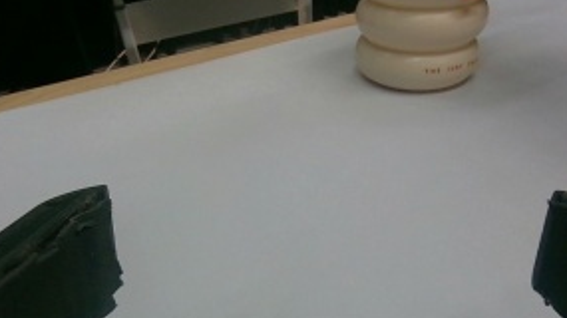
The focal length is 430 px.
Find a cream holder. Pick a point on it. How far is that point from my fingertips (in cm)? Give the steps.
Where the fingertips would meet: pixel (323, 213), depth ~ 11.2 cm
Cream holder: pixel (422, 8), depth ~ 30.7 cm
Ahead = object depth - fingertip depth = 30.7 - 11.2 = 19.5 cm
Right of the fingertips ~ 9.0 cm
Down from the fingertips ~ -13.5 cm
Straight-line distance = sqrt(ahead**2 + right**2 + down**2) = sqrt(19.5**2 + 9.0**2 + (-13.5)**2) = 25.4 cm
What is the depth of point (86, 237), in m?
0.078
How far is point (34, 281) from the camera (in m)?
0.065
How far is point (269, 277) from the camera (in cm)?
20.5
